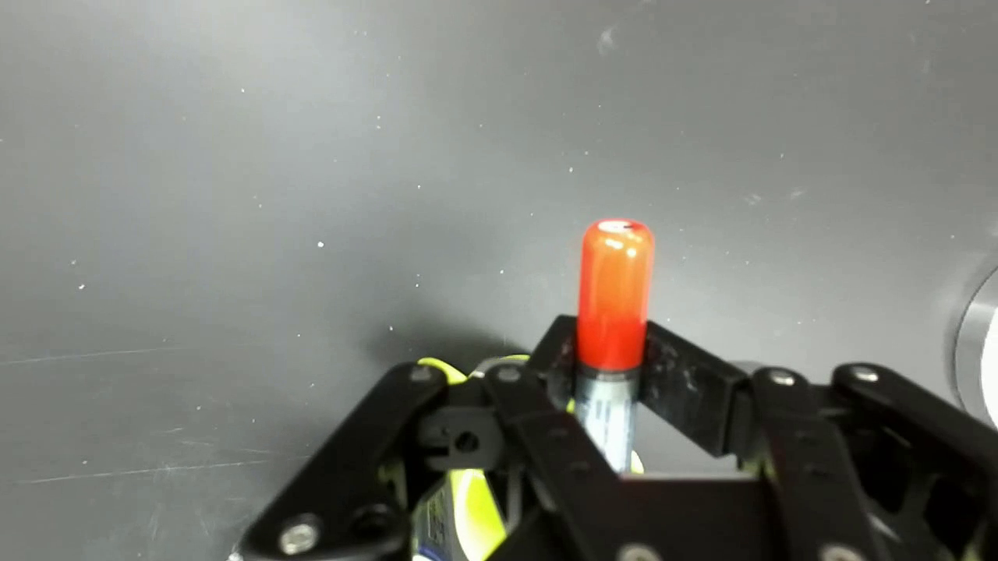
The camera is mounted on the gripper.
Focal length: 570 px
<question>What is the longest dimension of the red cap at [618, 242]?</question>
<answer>3.8 cm</answer>
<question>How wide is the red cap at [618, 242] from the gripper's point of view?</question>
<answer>1.7 cm</answer>
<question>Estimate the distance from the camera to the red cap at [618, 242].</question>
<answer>13.9 cm</answer>
